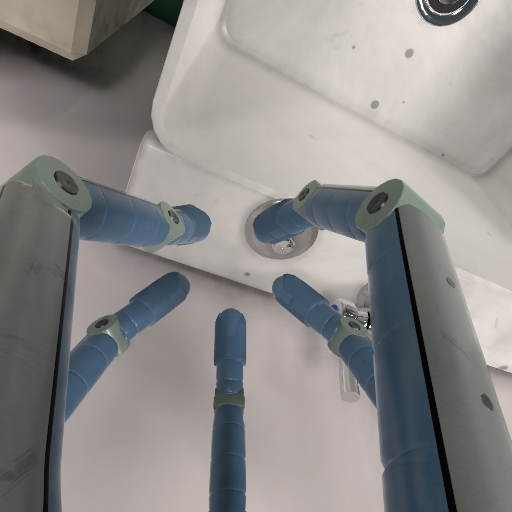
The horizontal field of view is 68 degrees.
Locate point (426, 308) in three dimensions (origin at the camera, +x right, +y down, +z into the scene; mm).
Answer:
(25, 8, 56)

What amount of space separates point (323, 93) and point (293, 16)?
4.39 inches

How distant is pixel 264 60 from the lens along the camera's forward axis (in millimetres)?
540

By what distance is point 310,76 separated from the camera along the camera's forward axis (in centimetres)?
55.6

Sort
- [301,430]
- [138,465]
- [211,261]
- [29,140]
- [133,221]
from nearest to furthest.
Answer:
[133,221], [138,465], [301,430], [211,261], [29,140]

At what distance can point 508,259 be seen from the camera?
1.547 ft

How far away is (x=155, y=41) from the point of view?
838 mm

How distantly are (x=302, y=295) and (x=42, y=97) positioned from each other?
0.483 meters

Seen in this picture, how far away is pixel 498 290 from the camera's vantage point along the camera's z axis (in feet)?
1.345

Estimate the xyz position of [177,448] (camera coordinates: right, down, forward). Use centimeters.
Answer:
(-5.3, 13.1, 25.8)

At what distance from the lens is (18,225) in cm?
6.2

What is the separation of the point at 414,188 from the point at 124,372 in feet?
1.324

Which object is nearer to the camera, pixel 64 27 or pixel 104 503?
pixel 104 503

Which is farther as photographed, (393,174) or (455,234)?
(393,174)

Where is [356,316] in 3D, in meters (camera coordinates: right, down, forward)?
(0.091, 0.055, 0.343)

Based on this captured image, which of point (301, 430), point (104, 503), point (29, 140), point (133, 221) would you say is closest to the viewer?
point (133, 221)

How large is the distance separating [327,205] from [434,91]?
57.7cm

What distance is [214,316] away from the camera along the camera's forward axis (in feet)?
1.168

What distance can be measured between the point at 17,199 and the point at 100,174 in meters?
0.393

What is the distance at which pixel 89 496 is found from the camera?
0.715 feet

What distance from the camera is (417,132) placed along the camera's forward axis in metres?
0.615

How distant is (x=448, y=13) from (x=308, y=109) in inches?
8.98

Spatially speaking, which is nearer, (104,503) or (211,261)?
(104,503)
